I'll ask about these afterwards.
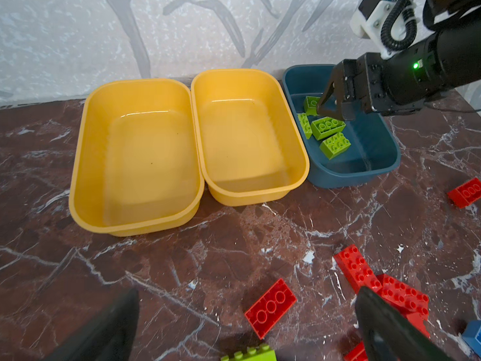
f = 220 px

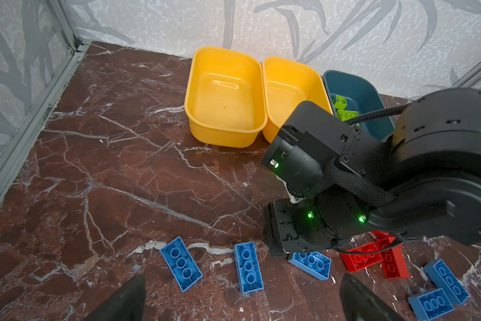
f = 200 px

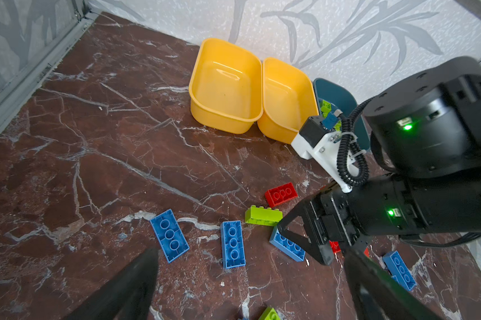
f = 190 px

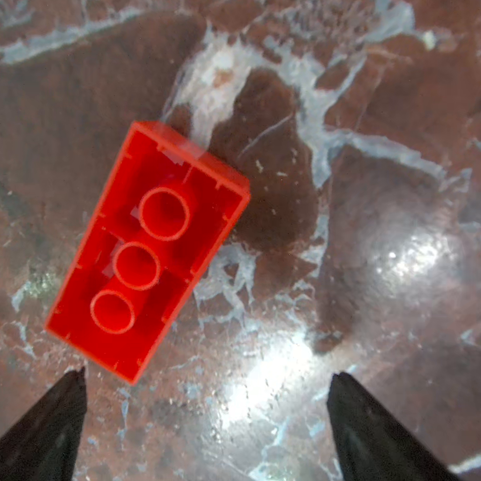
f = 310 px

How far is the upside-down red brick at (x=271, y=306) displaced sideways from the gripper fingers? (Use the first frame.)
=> The off-center distance of the upside-down red brick at (x=271, y=306) from the gripper centerline is 33 millimeters right.
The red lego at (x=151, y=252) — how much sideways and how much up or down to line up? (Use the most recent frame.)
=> To line the gripper up with the red lego at (x=151, y=252), it should move 12 millimeters left and 42 millimeters up.
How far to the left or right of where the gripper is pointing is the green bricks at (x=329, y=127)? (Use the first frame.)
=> The left/right displacement of the green bricks at (x=329, y=127) relative to the tool tip is 166 millimeters right.
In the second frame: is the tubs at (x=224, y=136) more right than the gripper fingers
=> no
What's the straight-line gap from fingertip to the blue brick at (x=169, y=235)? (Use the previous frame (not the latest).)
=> Distance from the fingertips to the blue brick at (x=169, y=235): 237 millimeters.
